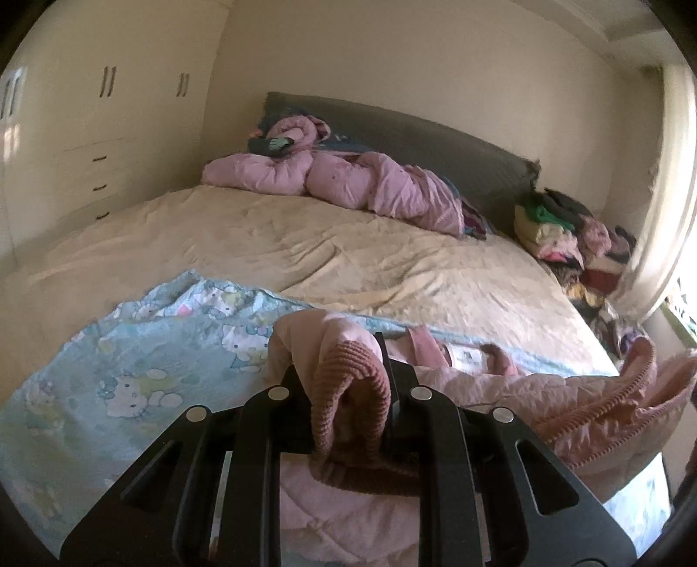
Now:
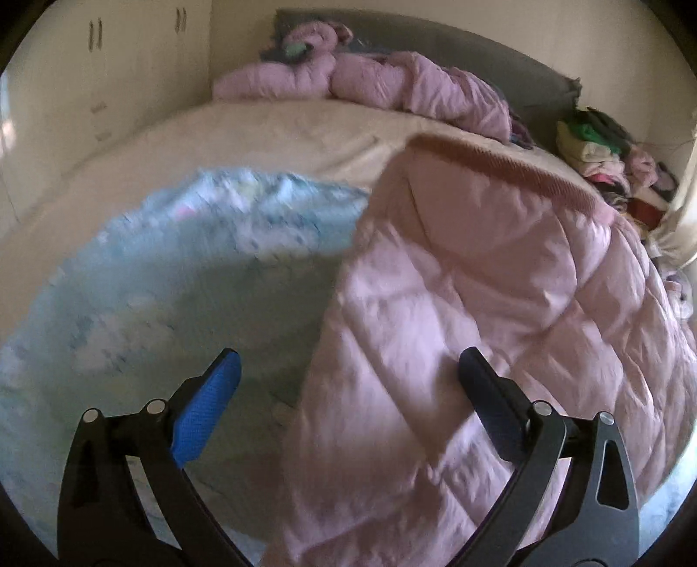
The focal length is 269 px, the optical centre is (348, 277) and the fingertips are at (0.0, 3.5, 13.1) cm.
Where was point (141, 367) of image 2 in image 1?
[161, 420]
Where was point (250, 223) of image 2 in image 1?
[233, 329]
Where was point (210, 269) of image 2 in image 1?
[205, 359]
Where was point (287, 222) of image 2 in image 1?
[258, 332]
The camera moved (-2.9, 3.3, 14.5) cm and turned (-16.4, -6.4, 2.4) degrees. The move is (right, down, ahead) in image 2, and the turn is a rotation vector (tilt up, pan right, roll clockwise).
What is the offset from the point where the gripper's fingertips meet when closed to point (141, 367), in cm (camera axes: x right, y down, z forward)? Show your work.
In image 1: (161, 420)
Lens distortion: too large to triangulate
Depth by eye ≈ 16.3 cm
Right of the camera ≈ -16.9 cm
Down from the camera ≈ 7.4 cm
Offset = (right, down, depth) − fingertips = (-16.9, 7.4, 16.3) − (0.0, 3.5, 13.1) = (-16.9, 3.9, 3.2) cm
Would closing now pinch that exact spot? no
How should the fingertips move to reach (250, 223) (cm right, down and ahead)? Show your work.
In image 1: (233, 329)
Lens distortion: too large to triangulate
Depth by eye ≈ 29.4 cm
Right of the camera ≈ -11.3 cm
Down from the camera ≈ -6.2 cm
Offset = (right, down, depth) − fingertips = (-11.3, -6.2, 29.4) − (0.0, 3.5, 13.1) = (-11.3, -9.7, 16.3) cm
Would closing now pinch that exact spot? no
